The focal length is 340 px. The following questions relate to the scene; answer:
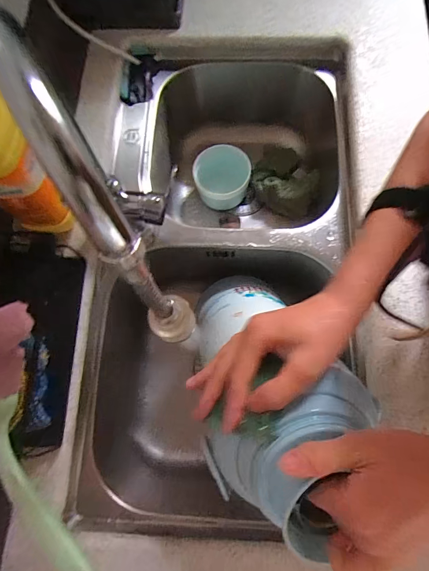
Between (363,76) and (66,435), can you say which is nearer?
(66,435)

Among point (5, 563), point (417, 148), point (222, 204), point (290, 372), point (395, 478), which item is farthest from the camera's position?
point (222, 204)

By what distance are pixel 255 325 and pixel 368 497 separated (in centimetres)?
13.4

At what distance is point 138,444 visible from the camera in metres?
0.560

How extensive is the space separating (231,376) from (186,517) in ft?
0.820

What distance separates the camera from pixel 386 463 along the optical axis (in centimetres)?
20.7

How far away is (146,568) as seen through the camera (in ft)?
1.179

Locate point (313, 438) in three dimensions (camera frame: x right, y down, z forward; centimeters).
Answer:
(7.3, 11.2, 24.6)

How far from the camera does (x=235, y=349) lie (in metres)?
0.275

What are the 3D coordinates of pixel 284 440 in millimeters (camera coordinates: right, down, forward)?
(52, 114, 247)

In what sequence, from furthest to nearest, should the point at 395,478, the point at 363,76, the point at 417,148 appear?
the point at 363,76
the point at 417,148
the point at 395,478

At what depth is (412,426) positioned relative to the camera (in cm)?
38.6

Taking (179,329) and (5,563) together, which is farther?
(5,563)

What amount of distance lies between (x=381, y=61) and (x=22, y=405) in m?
0.680

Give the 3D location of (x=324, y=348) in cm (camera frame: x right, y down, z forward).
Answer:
(8.4, 4.8, 25.4)

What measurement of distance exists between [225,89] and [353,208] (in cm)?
33.0

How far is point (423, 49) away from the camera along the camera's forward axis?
20.31 inches

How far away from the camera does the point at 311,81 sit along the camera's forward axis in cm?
58.3

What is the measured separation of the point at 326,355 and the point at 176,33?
22.53 inches

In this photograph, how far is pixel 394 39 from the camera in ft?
1.735

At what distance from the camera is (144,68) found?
0.561 metres

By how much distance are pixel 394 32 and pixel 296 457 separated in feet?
2.106

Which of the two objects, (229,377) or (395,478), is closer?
(395,478)
